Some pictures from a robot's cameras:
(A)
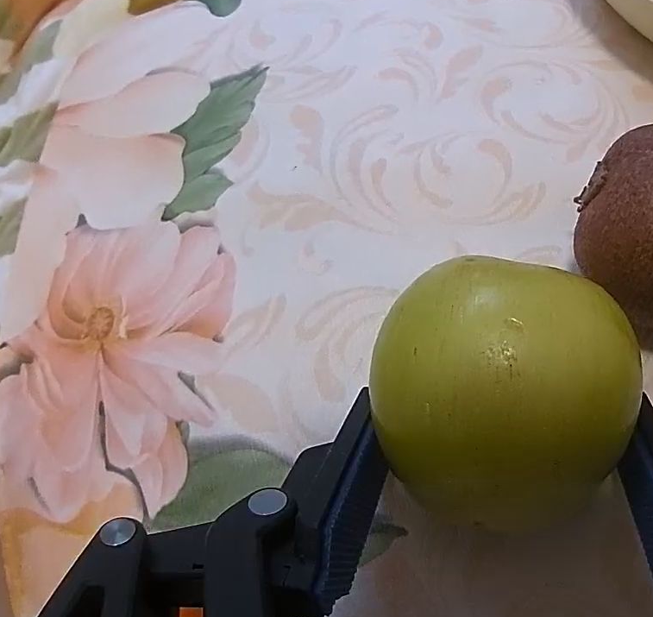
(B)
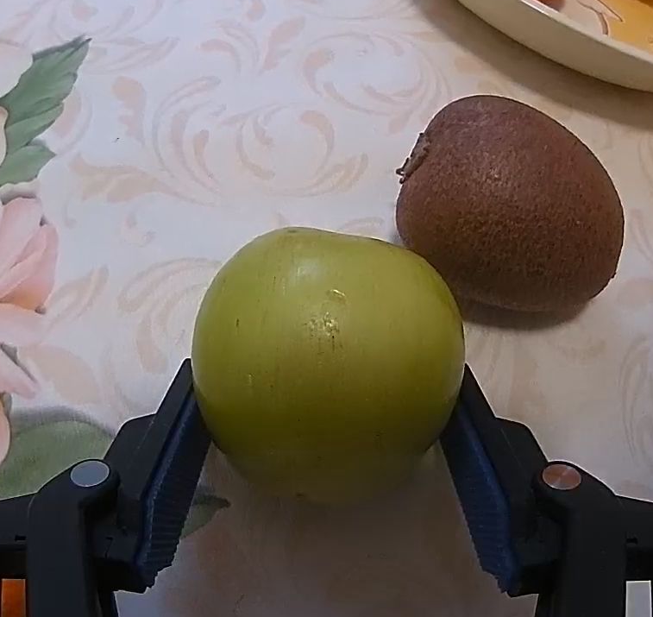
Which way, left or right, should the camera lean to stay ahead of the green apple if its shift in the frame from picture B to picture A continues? right
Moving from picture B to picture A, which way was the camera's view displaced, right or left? left
